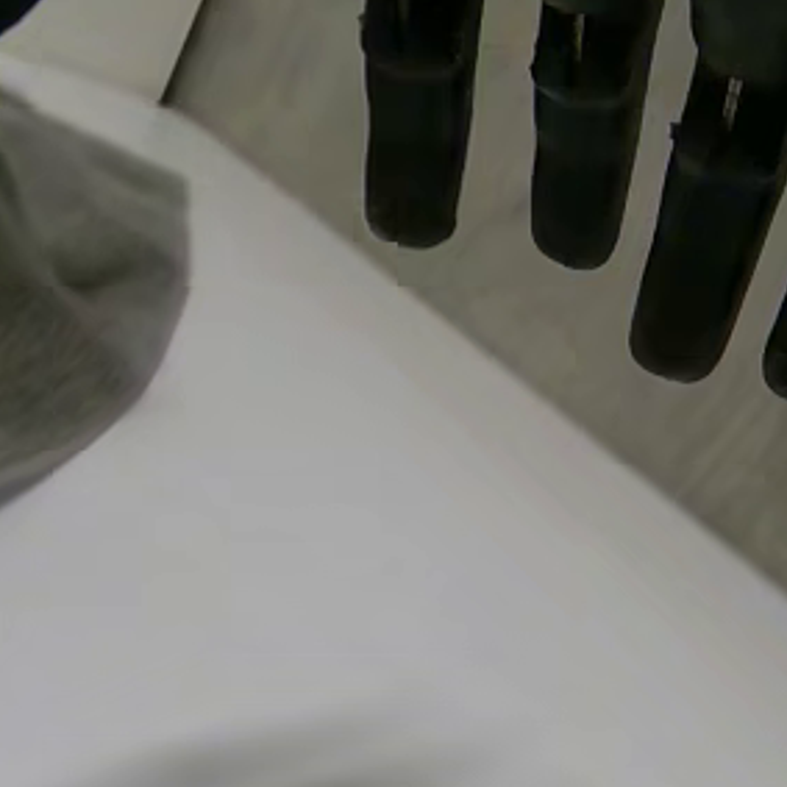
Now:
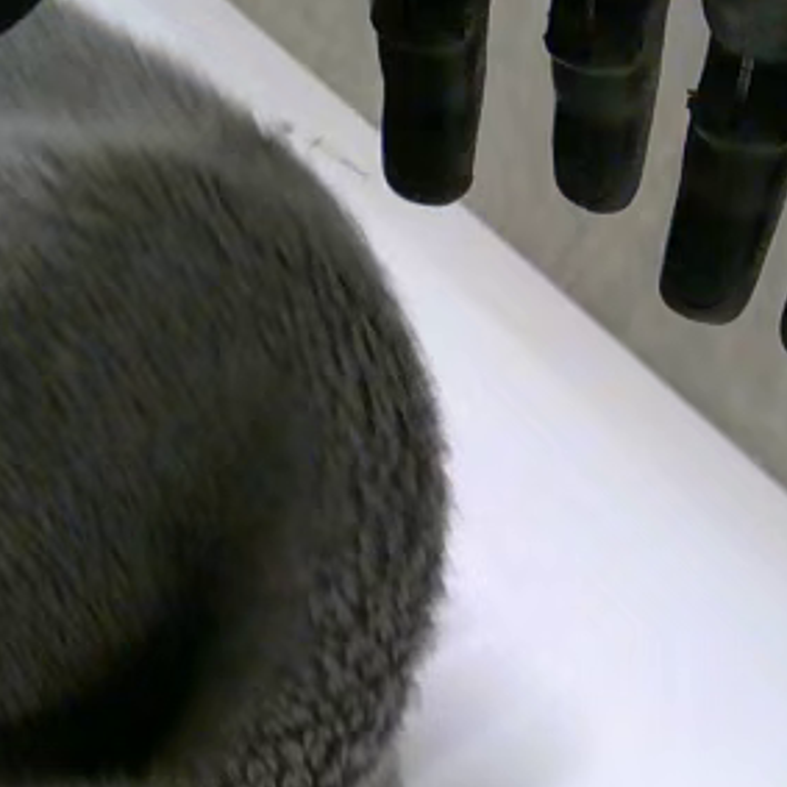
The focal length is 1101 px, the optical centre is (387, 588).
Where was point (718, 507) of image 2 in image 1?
out of view
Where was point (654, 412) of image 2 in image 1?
[783, 639]
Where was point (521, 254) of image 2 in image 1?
[631, 468]
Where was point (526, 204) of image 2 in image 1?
[635, 418]
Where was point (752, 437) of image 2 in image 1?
out of view
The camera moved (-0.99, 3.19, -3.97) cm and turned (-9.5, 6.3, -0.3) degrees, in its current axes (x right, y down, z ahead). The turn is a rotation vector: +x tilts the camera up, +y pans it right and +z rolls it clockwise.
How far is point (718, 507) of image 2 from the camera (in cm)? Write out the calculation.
Match in image 1: out of view, so can't triangulate
Estimated depth ≈ 56.3 cm
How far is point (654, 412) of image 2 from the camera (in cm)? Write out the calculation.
Match in image 1: (783, 639)
Lens distortion: small
With the camera's turn undone = (783, 639) rotated by (9.5, -6.3, 0.3) degrees = (653, 459)
Shift in y = 459 - 412 = 47 px
Pixels from centre = 459 - 588 = -129 px
Depth = (focal length · move down - pixels from centre · move ahead) / shift = (1101 · 3.19 - (-129) · (-3.97)) / 47 = (3512.19 - 512.13) / 47 = 3000.06 / 47 = 63.8 cm
